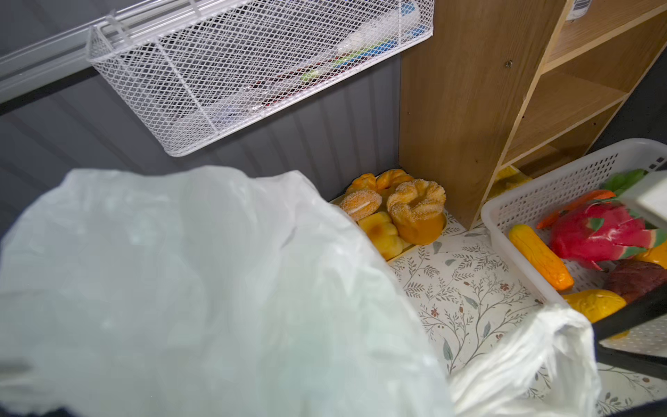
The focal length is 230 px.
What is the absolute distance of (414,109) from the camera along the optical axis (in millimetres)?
507

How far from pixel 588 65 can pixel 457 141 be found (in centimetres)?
31.3

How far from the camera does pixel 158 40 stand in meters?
0.213

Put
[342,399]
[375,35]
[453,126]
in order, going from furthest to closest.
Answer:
[453,126] > [375,35] > [342,399]

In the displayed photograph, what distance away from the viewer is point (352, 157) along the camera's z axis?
1.933ft

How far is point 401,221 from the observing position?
1.575 feet

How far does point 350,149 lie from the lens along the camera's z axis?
0.570m

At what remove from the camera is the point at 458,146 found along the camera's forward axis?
0.437 m

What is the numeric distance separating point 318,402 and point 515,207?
0.524 metres

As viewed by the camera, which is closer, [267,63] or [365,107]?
[267,63]

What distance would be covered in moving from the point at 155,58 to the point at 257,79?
0.322 feet

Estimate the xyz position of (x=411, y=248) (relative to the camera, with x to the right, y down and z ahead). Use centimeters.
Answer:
(17.1, 8.3, 51.7)

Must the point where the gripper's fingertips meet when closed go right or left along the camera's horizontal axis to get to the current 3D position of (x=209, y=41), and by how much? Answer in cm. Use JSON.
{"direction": "left", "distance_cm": 12.4}

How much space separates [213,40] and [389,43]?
0.717 feet

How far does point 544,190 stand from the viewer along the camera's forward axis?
440 millimetres

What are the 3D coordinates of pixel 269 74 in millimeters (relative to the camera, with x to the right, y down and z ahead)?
(-79, -152, 283)

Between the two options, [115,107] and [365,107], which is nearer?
[115,107]

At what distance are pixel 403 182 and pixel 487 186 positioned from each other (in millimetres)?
168

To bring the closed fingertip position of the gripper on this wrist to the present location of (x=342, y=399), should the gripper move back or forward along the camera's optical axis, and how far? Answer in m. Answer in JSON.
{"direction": "back", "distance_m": 0.032}

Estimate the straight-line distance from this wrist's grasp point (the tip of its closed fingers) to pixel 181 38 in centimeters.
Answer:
28.0

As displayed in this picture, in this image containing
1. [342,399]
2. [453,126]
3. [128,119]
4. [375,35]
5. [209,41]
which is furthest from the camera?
[453,126]

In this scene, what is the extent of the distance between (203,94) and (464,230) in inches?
21.07

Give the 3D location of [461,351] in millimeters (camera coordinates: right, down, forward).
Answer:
(219, 229, 400)

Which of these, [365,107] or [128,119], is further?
[365,107]

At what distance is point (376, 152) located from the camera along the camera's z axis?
0.614m

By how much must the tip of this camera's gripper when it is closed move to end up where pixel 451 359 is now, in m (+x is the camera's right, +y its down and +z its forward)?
(0.201, 0.188, 0.303)

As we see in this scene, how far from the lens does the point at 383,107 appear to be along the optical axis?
53.5 cm
